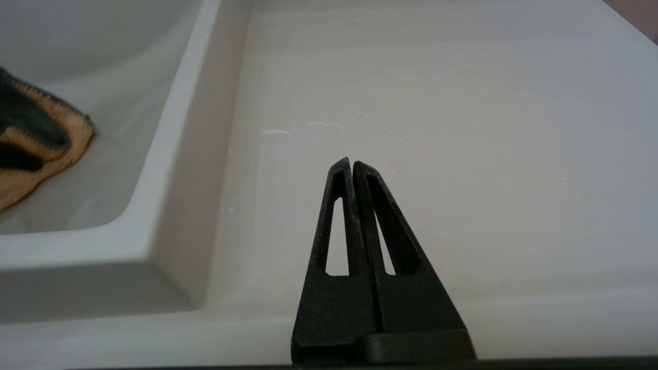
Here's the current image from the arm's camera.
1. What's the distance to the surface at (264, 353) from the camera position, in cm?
16.8 cm
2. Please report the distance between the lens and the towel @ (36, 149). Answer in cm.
25.5 cm
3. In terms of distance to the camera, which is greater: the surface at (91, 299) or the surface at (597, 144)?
the surface at (597, 144)
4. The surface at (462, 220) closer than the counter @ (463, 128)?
yes
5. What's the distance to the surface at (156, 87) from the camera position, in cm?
33.6 cm
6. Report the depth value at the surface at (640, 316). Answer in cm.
16.9 cm
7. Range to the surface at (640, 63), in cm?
28.5 cm
